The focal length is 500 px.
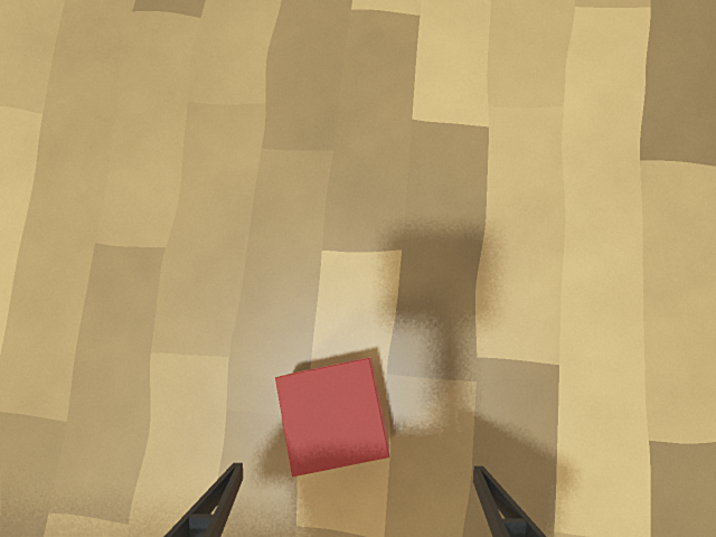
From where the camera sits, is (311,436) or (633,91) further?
(633,91)

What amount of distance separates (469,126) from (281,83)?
0.341 feet

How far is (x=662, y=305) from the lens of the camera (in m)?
0.244

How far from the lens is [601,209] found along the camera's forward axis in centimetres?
25.3

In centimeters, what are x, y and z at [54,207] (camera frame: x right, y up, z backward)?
(-16.2, 3.3, -26.8)

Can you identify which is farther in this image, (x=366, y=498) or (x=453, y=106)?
(x=453, y=106)

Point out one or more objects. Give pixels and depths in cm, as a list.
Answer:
- cube (332,416): 20.5 cm

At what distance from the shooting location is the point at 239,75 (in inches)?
10.83

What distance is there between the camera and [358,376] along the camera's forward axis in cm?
20.7

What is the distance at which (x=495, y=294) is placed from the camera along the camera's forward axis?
0.249 meters

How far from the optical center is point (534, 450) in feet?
0.776

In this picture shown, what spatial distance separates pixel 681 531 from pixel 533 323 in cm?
11.2

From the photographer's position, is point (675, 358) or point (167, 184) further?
point (167, 184)

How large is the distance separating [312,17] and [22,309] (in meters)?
0.220

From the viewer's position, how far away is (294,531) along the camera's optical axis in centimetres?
23.6

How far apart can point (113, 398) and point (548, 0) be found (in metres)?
0.309

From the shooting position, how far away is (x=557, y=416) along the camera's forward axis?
238 mm

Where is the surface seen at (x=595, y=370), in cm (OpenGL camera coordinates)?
(11.4, -4.9, -24.1)
